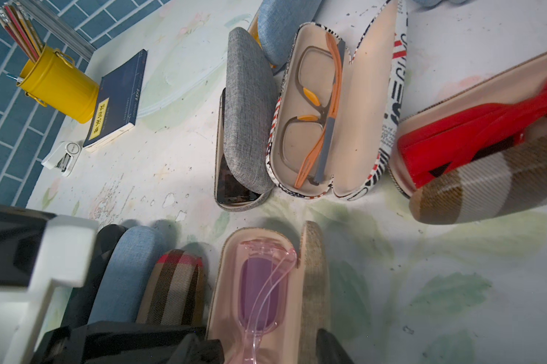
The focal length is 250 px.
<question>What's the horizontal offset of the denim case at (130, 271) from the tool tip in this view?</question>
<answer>left 13.2 centimeters</answer>
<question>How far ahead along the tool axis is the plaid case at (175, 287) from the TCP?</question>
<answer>10.3 centimeters</answer>
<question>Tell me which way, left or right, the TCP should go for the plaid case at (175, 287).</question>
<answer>left</answer>
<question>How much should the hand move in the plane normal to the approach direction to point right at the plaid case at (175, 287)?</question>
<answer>left 7.3 centimeters, down 7.5 centimeters</answer>
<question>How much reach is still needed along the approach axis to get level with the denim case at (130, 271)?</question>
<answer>13.5 centimeters</answer>
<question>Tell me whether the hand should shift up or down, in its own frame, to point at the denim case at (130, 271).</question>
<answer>down</answer>
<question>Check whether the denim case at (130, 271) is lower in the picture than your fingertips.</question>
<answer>no</answer>
